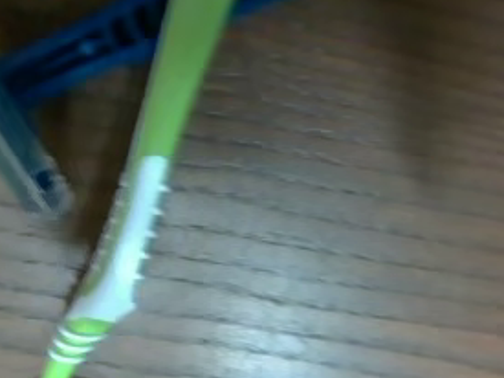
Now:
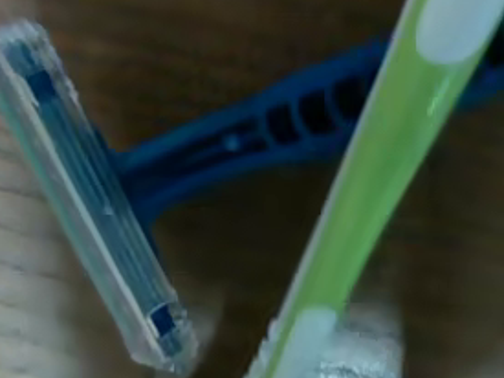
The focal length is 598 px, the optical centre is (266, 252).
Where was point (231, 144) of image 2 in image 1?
[86, 48]
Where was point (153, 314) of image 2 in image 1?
[35, 176]
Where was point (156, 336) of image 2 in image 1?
[40, 192]
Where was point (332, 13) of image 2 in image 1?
out of view
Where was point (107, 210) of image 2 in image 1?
out of view
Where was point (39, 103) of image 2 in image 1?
out of view
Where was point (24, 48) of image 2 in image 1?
out of view
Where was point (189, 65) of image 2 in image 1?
out of view
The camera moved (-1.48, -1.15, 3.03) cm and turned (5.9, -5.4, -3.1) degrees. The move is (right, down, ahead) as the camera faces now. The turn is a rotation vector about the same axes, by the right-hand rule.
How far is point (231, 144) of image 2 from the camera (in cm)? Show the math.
In image 1: (86, 48)
Lens distortion: small
Without the rotation = (86, 48) rotated by (-5.9, 5.4, 3.1) degrees = (159, 111)
Shift in x = 159 − 231 = -72 px
Pixels from centre = 159 − 266 = -107 px
Depth = (focal length × move right − pixels from centre × move ahead) / shift = (598 × (-1.48) − (-107) × 3.03) / (-72) = (-885.04 − (-324.21)) / (-72) = -560.83 / (-72) = 7.8 cm
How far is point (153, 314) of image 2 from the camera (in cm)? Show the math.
In image 1: (35, 176)
Lens distortion: small
Without the rotation = (35, 176) rotated by (-5.9, 5.4, 3.1) degrees = (102, 229)
Shift in y = 229 − 314 = -85 px
Pixels from centre = 229 − 252 = -23 px
Depth = (focal length × move down − pixels from centre × move ahead) / shift = (598 × (-1.15) − (-23) × 3.03) / (-85) = (-687.7 − (-69.69)) / (-85) = -618.01 / (-85) = 7.3 cm
